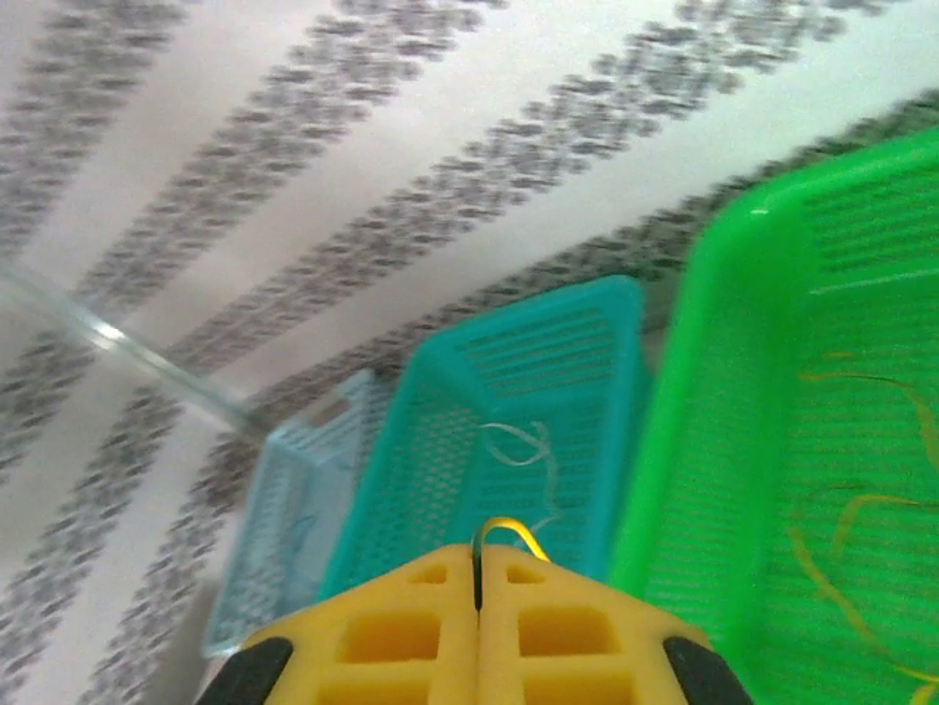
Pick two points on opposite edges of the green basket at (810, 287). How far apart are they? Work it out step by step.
Real span ~ 16.1 cm
Edges: (650, 417), (917, 417)
Apparent span = 917 - 650 = 267 px
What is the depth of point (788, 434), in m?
0.392
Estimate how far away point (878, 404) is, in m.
0.366
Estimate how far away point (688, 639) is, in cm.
6.3
